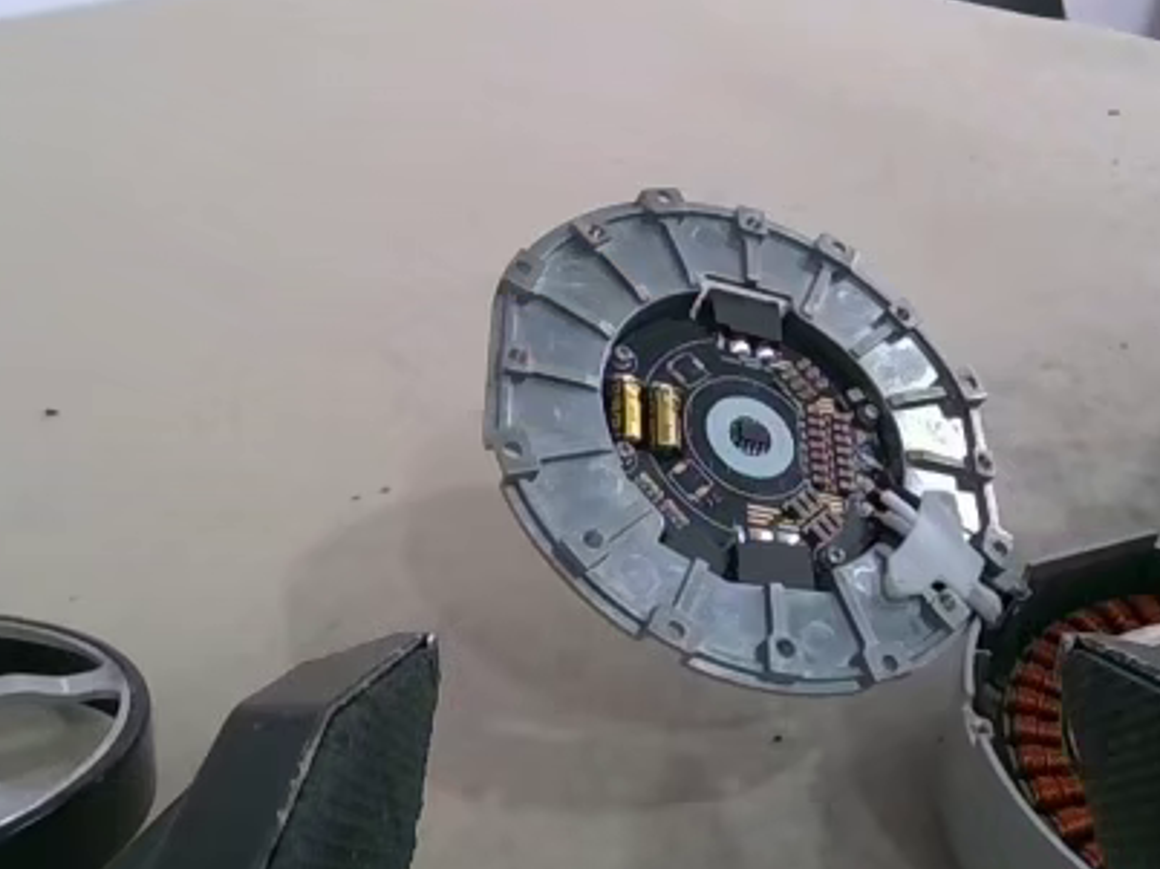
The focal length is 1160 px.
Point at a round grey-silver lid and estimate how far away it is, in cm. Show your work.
Pixel: (734, 434)
Endpoints: (538, 242), (942, 647)
Apparent span = sqrt((942 - 538)^2 + (647 - 242)^2) = 572 px
Real span ≈ 8.7 cm
Distance from the camera = focal length * real span / apparent span = 1160 * 8.7 / 572 = 17.6 cm
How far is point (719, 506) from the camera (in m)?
0.175
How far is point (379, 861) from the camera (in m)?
0.086
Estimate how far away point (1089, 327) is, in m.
0.316
